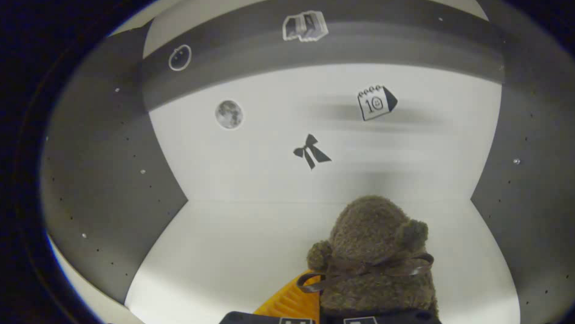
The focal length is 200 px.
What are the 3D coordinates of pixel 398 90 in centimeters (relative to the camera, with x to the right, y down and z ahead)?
(10.6, -8.7, 16.2)

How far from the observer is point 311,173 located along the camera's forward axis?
244mm

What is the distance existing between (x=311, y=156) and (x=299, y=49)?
14.1 centimetres

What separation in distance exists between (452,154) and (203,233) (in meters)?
0.37

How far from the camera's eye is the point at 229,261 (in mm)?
205

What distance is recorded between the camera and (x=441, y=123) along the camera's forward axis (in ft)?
0.53

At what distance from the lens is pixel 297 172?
0.815 feet

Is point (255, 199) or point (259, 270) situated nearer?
point (259, 270)

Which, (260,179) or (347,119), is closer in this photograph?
(347,119)

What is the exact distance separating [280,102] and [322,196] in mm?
150

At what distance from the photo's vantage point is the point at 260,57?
0.18 metres

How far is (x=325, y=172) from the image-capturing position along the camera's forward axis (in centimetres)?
23.7

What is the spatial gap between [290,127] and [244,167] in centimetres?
9.2

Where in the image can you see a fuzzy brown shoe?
(375, 250)

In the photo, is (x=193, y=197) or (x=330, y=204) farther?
(x=193, y=197)

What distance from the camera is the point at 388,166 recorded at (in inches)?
8.25

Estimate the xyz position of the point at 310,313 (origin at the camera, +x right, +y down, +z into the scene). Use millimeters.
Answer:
(7, 84, 68)

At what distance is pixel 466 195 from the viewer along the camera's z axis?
19.1 centimetres

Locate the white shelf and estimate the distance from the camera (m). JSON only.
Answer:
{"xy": [229, 269], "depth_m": 0.193}
